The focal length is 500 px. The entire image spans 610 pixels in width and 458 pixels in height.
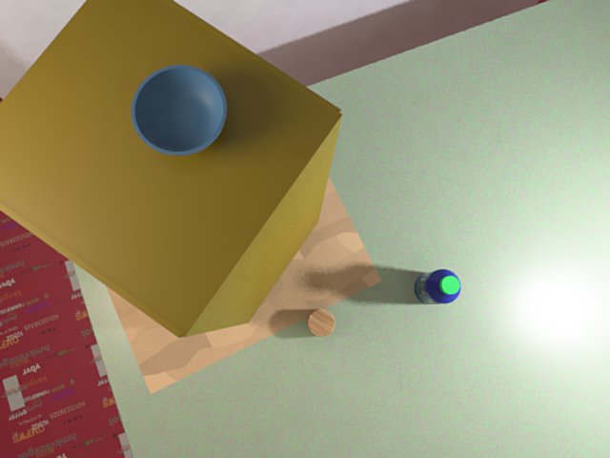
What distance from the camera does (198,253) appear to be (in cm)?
43.5

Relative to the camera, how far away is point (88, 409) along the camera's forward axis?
154.7 centimetres

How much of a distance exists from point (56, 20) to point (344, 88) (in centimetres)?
54.0

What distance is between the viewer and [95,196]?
0.442 meters

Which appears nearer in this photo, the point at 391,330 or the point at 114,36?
the point at 114,36

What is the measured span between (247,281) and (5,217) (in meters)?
1.407

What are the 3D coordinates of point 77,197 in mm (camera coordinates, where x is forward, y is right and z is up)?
(441, -199, 27)

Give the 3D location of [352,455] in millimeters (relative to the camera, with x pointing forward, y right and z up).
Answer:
(930, 87, -418)

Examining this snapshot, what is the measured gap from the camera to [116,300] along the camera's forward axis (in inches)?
38.18

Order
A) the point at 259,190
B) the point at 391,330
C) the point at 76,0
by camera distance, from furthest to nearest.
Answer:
1. the point at 391,330
2. the point at 76,0
3. the point at 259,190

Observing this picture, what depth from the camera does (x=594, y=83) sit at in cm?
105.6

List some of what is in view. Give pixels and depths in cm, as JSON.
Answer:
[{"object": "cylinder", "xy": [320, 322], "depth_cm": 92.8}, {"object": "bowl", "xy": [178, 110], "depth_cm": 45.1}, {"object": "bottle", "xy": [437, 287], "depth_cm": 86.5}]

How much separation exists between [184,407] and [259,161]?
0.656m

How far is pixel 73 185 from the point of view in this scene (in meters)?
0.443

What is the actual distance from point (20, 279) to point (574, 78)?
1.646m

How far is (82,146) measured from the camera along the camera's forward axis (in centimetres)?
44.9

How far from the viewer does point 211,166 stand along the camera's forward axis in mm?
447

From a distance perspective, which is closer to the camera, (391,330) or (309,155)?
(309,155)
